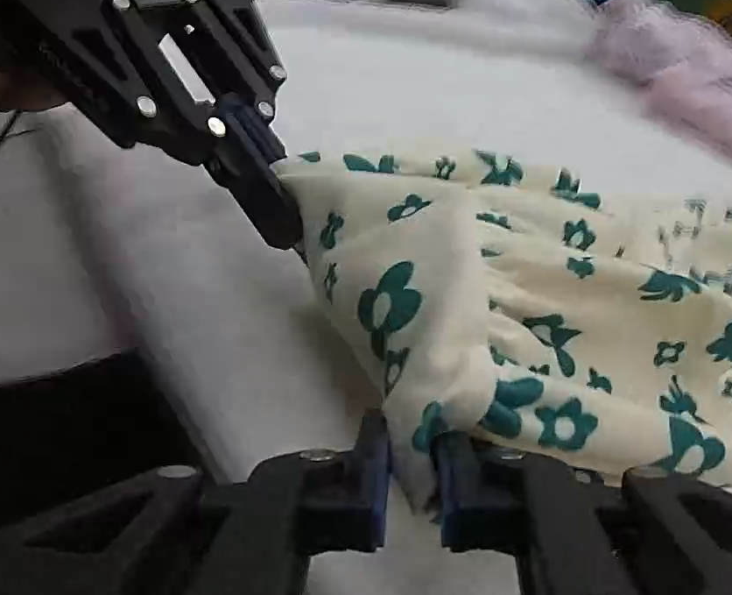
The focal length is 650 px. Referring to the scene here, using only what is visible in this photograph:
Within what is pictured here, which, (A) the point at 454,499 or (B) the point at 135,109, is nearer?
(A) the point at 454,499

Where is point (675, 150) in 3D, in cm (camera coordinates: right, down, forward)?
(24.2, -11.5, 45.9)

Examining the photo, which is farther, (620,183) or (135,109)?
(620,183)

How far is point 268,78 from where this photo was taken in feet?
0.72

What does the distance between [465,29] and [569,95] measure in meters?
0.11

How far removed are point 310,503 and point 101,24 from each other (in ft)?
0.55

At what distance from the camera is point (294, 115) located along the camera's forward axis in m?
0.41

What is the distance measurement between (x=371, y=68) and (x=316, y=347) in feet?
1.07

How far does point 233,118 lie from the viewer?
201 mm

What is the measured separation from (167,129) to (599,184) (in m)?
0.29

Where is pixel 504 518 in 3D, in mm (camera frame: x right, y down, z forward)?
(20, 32, 89)

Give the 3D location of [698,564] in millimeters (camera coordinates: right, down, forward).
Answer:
(35, 30, 60)

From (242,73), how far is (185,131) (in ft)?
0.12

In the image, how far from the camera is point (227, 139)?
20.0 centimetres

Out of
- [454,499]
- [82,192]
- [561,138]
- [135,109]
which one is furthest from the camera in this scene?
[561,138]

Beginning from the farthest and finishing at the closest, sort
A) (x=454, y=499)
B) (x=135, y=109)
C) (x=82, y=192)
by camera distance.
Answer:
1. (x=82, y=192)
2. (x=135, y=109)
3. (x=454, y=499)

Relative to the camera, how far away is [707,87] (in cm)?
48.5

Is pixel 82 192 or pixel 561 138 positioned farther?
pixel 561 138

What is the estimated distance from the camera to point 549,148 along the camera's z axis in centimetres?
42.6

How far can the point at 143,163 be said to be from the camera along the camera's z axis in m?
0.33

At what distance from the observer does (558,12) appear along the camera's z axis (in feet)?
2.10

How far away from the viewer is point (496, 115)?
1.498 ft

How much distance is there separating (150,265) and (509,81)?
374 millimetres
